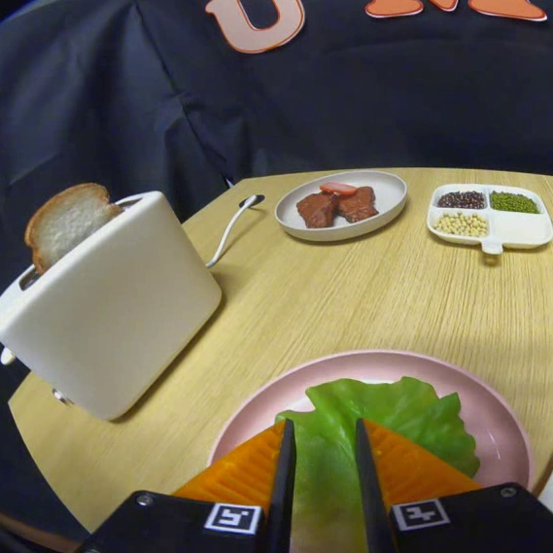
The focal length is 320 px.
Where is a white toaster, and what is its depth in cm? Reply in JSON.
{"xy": [95, 321], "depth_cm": 22.1}
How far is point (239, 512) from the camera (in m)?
0.062
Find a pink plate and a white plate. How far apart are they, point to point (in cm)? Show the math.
Pink plate: at (376, 366), depth ≈ 22.8 cm
White plate: at (389, 185), depth ≈ 49.4 cm
Offset in the image plane ≈ 27.7 cm
Depth offset = 49.4 - 22.8 = 26.6 cm
Distance = sqrt(offset in the image plane^2 + depth offset^2) = sqrt(27.7^2 + 26.6^2) = 38.4 cm
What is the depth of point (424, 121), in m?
0.569
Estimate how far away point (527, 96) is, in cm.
39.4
